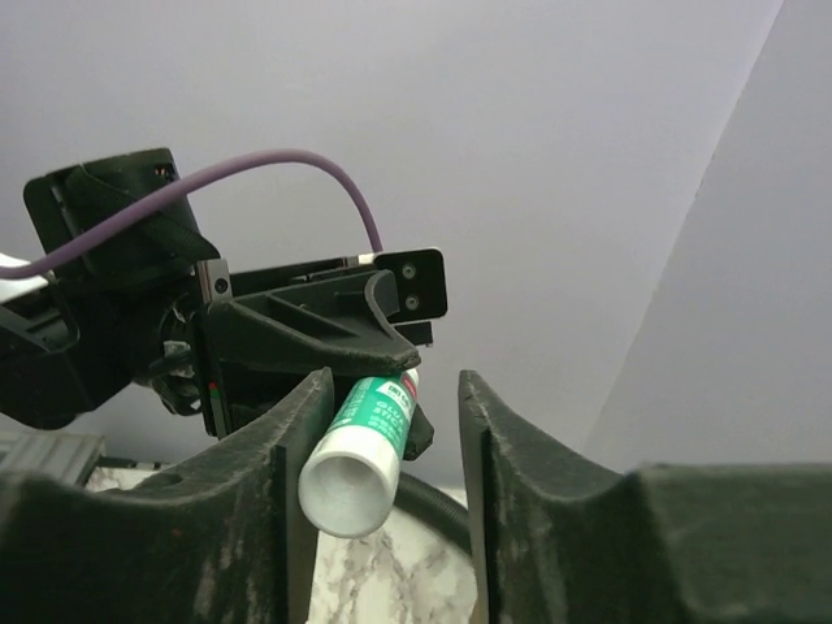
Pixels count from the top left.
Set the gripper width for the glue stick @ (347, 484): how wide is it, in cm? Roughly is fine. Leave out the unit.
2
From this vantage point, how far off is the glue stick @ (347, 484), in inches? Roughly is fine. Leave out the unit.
4
